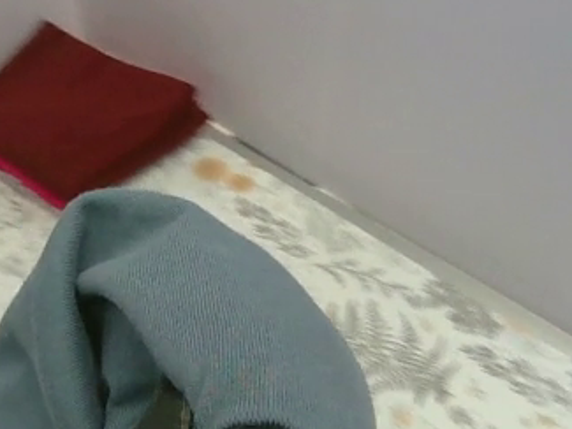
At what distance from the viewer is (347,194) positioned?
759mm

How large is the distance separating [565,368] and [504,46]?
28.6 cm

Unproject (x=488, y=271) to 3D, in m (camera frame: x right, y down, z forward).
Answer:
(0.195, 0.057, 0.689)

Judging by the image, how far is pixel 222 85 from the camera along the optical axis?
2.609 ft

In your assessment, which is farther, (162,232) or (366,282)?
(366,282)

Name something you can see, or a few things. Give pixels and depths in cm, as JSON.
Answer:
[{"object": "fabric", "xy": [187, 305], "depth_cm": 12.8}]

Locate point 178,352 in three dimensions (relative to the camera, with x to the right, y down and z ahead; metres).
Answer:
(-0.019, 0.024, 0.120)

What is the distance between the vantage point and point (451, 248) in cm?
70.4

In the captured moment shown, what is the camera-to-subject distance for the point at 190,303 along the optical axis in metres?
0.128

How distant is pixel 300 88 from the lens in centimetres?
72.0

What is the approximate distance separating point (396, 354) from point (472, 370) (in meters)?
0.067

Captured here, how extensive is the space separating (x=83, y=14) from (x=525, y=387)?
0.678 m

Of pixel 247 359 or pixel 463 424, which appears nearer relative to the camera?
pixel 247 359

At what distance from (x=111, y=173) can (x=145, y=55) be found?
0.207 metres

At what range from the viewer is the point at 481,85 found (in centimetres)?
58.8

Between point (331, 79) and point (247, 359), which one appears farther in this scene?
point (331, 79)

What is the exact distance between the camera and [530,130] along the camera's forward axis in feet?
1.901

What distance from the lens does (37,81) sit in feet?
2.632
